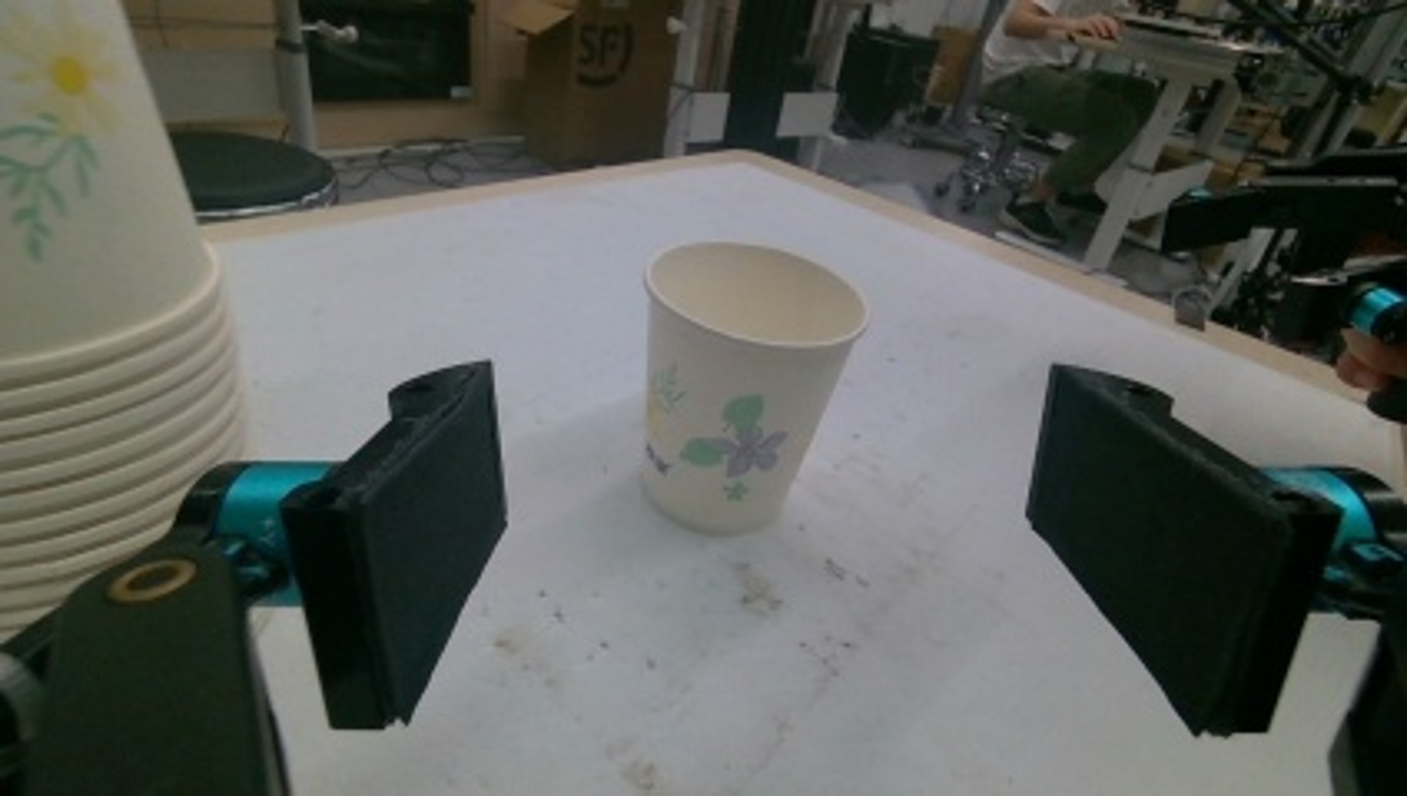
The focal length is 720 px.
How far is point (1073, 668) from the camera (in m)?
0.222
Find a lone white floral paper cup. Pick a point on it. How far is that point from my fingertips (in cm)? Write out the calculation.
Where the fingertips would meet: at (765, 445), depth ≈ 11.4 cm
Lone white floral paper cup: at (751, 386), depth ≈ 20.6 cm
Forward = object depth - fingertip depth = 20.6 - 11.4 = 9.2 cm
Right of the fingertips ≈ 0.4 cm
Down from the fingertips ≈ -1.1 cm
Total distance = √(forward² + right² + down²) = √(9.2² + 0.4² + (-1.1)²) = 9.3 cm
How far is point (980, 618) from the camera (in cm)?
23.4
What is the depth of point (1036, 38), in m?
2.496
